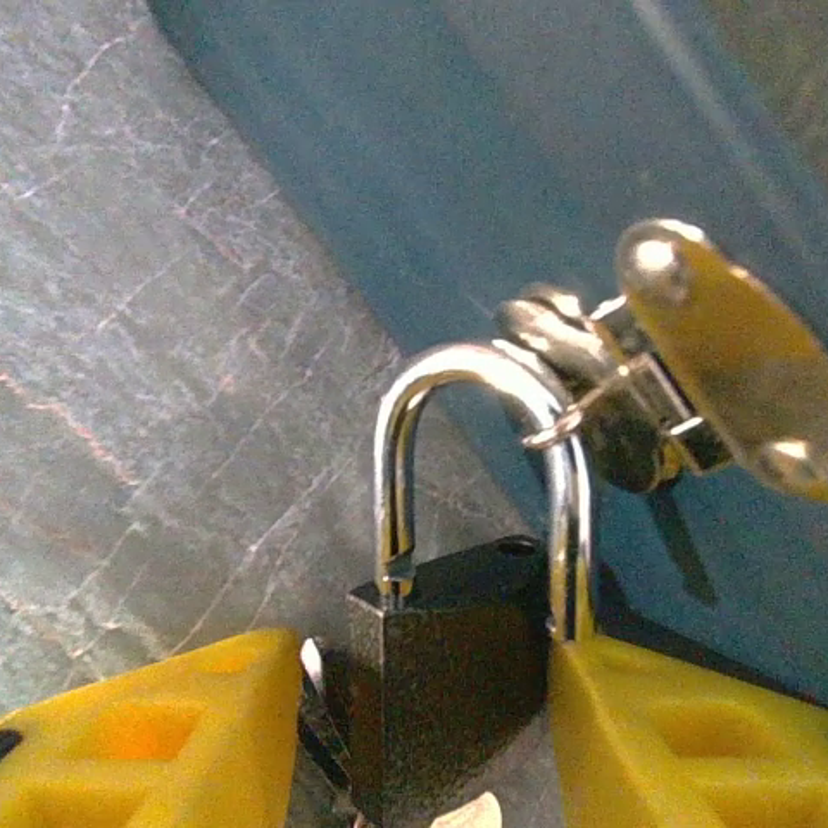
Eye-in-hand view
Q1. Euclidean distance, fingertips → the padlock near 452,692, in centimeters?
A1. The distance separating the padlock near 452,692 from the fingertips is 1.0 centimeters.

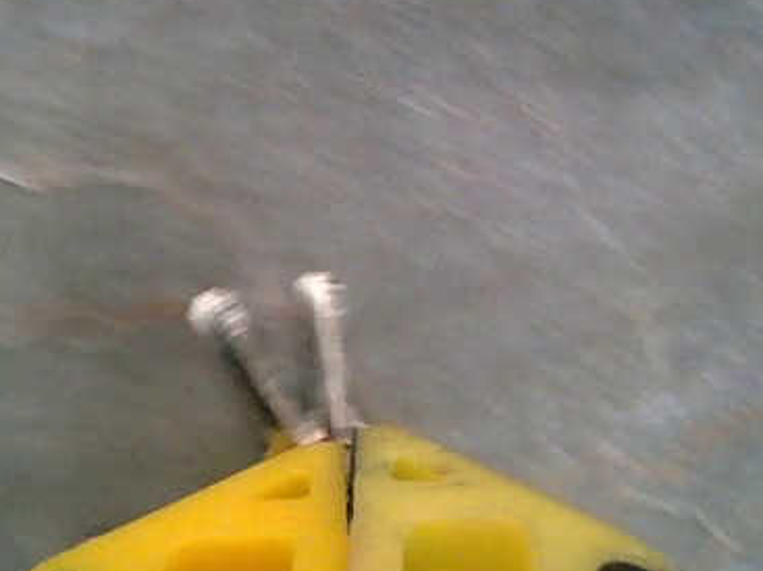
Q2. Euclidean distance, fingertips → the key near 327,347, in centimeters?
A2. The distance separating the key near 327,347 from the fingertips is 1.9 centimeters.

